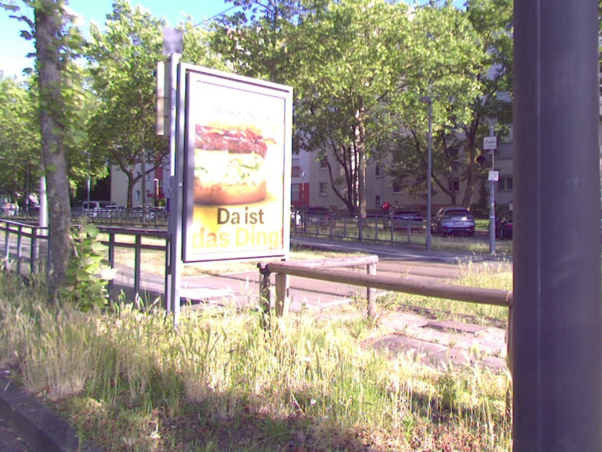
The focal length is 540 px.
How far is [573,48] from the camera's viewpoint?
1821 mm

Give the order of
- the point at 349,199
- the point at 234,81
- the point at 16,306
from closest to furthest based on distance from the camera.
1. the point at 234,81
2. the point at 16,306
3. the point at 349,199

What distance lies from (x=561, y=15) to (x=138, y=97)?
3553 cm

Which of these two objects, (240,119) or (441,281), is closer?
(240,119)

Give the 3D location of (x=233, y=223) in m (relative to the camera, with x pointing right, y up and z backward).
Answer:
(-0.71, 0.03, -5.88)

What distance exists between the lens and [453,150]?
4534 cm

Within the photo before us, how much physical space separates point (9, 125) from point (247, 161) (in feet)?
163

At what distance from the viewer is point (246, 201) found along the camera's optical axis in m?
5.89

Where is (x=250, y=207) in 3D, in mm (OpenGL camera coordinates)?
(-543, 197, -5966)

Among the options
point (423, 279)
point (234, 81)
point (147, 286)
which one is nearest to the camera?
point (234, 81)

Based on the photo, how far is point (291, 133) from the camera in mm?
6367

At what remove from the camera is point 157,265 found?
13.0m

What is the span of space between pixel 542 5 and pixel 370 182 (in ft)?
165

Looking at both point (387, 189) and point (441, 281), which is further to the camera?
point (387, 189)

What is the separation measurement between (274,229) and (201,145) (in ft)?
4.14

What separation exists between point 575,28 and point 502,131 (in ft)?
130

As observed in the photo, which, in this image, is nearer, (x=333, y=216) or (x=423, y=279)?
(x=423, y=279)

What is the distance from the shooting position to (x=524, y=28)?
198cm

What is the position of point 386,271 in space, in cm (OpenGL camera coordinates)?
(187, -96, -1165)

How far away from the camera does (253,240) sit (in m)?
6.00

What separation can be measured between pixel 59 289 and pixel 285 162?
382 cm

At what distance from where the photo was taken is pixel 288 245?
6291 millimetres

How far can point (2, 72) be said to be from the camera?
5065 centimetres
